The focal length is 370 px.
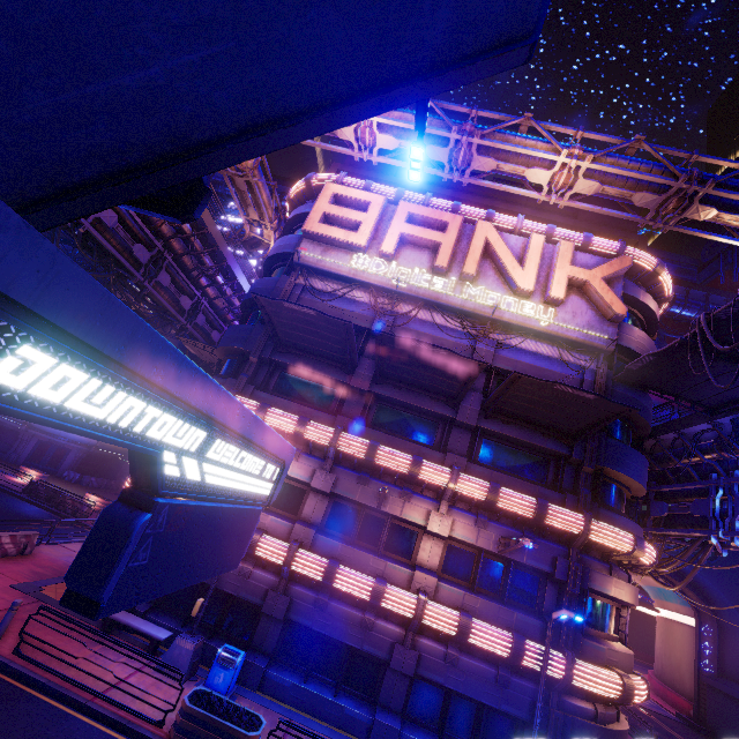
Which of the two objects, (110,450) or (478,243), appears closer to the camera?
(478,243)

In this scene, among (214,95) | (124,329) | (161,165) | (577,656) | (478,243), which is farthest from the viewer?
(478,243)

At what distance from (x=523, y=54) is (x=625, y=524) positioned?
1741 centimetres

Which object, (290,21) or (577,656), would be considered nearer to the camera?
(290,21)

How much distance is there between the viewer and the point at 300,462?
51.8 ft

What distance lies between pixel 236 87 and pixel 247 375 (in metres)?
15.6

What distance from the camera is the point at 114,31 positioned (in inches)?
77.1

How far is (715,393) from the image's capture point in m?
14.9

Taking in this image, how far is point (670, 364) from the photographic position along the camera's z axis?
14273 millimetres

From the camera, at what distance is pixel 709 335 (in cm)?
1099

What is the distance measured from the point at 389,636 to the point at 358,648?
119cm

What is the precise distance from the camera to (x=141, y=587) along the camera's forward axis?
8.79 ft

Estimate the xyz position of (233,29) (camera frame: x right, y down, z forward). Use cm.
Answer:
(-79, -199, 216)

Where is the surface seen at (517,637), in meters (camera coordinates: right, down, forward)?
(5.08, 9.18, 12.64)

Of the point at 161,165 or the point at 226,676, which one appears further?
the point at 226,676

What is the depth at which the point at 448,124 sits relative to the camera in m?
17.4

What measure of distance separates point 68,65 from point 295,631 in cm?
1691

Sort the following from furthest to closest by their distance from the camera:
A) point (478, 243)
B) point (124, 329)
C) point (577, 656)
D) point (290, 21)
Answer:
point (478, 243), point (577, 656), point (290, 21), point (124, 329)

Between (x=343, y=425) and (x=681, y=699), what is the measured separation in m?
46.3

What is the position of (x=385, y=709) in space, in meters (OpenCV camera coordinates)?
(0.55, 11.94, 12.98)

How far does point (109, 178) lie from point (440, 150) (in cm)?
1916

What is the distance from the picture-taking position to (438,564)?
48.0 feet

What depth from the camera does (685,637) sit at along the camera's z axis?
123 feet
